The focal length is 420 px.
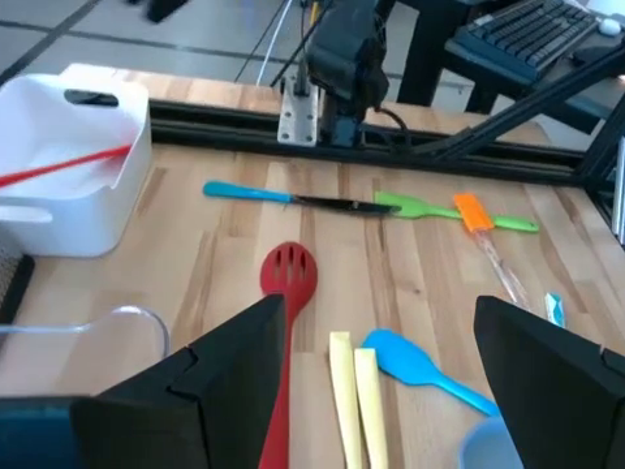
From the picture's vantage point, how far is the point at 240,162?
537 mm

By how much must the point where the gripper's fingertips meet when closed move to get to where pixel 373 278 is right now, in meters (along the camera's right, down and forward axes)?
(0.044, 0.024, 0.319)

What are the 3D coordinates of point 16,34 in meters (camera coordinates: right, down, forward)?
(-1.640, -1.110, 2.457)

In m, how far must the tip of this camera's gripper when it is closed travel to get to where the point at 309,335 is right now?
0.275

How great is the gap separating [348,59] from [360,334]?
0.291 metres

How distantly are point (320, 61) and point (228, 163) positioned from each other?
166 millimetres

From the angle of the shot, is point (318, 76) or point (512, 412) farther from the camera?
point (318, 76)

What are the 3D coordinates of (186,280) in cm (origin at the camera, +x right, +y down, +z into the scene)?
(-11.7, 4.3, 40.3)

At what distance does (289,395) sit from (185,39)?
2.804 meters

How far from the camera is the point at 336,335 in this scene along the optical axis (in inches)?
14.17

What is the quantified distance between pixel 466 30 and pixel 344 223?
461 millimetres

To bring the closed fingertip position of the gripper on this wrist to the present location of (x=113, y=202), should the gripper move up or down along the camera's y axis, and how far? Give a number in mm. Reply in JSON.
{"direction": "up", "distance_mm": 50}

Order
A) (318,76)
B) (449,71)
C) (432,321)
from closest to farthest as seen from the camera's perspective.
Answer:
(432,321) < (318,76) < (449,71)

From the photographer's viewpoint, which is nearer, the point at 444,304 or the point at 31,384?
the point at 31,384

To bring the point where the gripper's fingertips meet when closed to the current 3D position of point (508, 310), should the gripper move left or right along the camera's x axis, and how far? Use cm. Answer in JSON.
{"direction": "right", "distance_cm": 2.6}

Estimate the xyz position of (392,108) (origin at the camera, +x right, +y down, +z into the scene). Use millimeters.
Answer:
(130, -202, 672)

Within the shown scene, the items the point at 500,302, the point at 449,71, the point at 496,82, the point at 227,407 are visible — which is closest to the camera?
the point at 227,407

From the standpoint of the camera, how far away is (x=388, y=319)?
0.394 meters

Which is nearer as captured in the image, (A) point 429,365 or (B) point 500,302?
(B) point 500,302

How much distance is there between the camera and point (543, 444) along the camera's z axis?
0.074 meters

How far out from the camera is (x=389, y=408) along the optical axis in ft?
1.094

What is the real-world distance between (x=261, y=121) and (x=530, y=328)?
1.757ft

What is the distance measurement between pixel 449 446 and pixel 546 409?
0.930 ft

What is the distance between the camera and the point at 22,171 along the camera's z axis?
0.425 metres

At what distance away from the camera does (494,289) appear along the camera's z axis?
0.430 m

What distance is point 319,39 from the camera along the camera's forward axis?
46.8 cm

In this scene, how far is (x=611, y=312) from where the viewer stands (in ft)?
1.389
